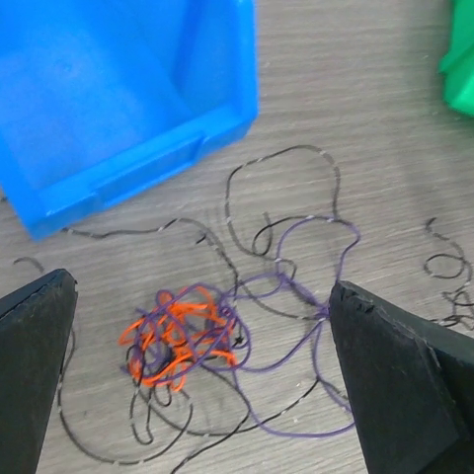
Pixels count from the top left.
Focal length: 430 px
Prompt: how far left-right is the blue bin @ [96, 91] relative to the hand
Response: Left by 7.9 cm

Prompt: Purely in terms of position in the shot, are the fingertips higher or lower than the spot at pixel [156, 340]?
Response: Higher

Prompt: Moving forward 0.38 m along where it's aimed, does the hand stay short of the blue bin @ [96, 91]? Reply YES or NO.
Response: NO

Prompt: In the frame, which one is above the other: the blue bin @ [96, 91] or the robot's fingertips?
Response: The blue bin @ [96, 91]

